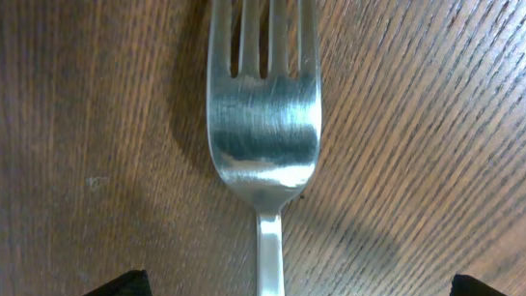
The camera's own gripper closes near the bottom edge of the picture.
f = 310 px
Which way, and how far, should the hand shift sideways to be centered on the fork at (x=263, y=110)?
Left by 0.3 in
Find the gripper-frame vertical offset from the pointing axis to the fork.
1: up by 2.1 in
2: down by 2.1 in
1
